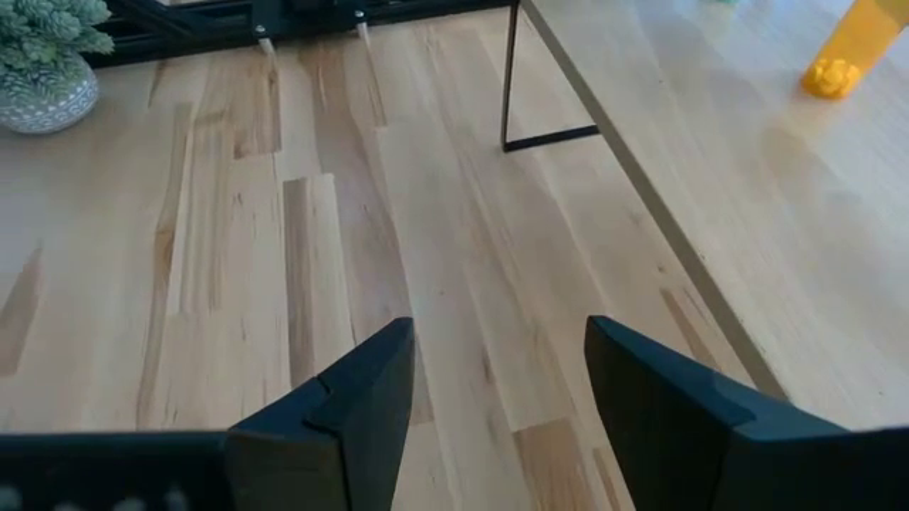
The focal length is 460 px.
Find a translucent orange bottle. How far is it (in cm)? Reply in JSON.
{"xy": [859, 27], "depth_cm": 20.7}
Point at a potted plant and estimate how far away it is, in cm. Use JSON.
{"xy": [49, 83], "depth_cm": 39.0}
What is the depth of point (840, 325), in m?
0.162
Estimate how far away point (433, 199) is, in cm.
38.9
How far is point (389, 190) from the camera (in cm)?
39.4
